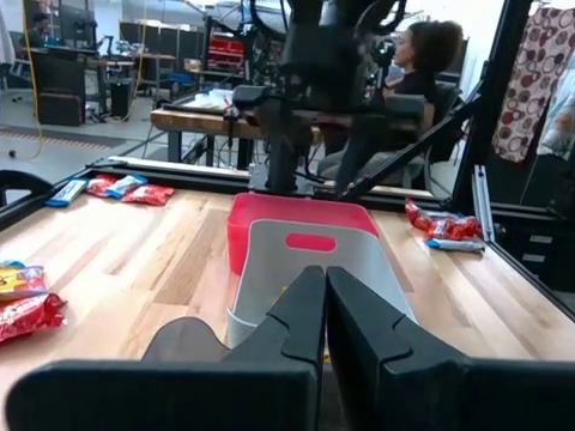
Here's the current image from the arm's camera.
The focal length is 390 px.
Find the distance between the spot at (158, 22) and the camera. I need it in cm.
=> The camera is 480.0 cm from the spot at (158, 22).
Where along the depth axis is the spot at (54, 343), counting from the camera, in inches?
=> I'd say 13.1 in.
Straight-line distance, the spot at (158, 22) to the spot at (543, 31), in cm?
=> About 413.8 cm apart.
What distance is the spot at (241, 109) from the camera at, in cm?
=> Its depth is about 40.0 cm.
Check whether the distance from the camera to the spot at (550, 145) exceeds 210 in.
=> No.
